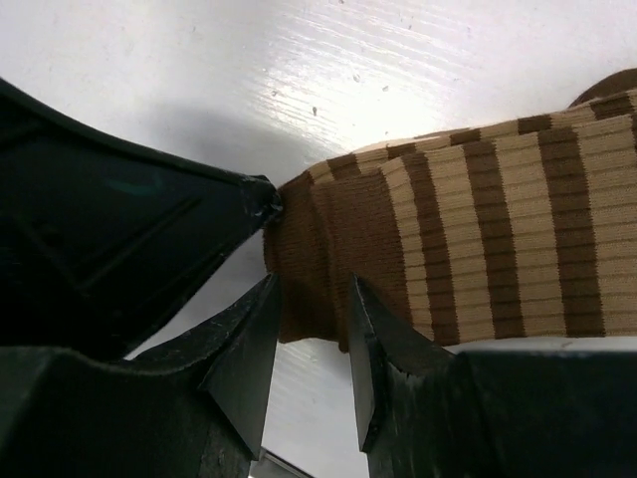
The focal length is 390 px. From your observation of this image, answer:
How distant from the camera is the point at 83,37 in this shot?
218mm

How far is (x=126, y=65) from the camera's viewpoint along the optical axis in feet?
0.69

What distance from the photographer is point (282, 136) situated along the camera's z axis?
0.19 meters

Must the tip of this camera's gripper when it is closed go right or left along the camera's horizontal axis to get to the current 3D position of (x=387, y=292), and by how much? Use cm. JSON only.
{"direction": "right", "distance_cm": 3.0}

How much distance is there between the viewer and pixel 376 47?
17.8 centimetres

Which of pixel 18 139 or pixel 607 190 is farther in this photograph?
pixel 607 190

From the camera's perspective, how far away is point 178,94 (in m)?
0.20

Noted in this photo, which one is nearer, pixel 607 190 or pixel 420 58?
pixel 607 190

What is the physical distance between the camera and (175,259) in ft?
0.42

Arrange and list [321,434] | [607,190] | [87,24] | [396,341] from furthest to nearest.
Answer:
1. [87,24]
2. [321,434]
3. [607,190]
4. [396,341]

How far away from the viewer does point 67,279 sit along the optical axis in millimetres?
101

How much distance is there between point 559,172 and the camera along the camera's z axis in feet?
0.46

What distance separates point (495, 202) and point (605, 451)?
130 millimetres

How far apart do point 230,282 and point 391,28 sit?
14.4 cm

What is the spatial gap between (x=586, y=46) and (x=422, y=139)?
76 millimetres

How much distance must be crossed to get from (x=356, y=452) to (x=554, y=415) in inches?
7.12

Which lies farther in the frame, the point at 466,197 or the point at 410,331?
the point at 466,197

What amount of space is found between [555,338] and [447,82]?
115 millimetres

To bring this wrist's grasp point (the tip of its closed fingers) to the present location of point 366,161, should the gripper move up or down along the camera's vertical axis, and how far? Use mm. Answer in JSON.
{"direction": "up", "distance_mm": 49}

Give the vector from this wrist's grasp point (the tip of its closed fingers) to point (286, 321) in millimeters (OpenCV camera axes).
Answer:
(-13, 19, 27)

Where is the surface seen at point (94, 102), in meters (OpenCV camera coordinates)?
(-0.130, -0.076, 0.217)

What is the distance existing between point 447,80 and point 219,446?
6.42 inches

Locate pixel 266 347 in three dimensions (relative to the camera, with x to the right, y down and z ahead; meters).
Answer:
(-0.019, 0.035, 0.125)

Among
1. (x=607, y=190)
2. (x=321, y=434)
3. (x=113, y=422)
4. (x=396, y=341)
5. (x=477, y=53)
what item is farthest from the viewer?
(x=321, y=434)

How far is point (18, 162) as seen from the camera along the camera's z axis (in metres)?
0.10

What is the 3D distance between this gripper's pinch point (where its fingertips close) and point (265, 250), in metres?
0.04

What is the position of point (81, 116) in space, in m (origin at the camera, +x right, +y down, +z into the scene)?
(-0.139, -0.068, 0.219)
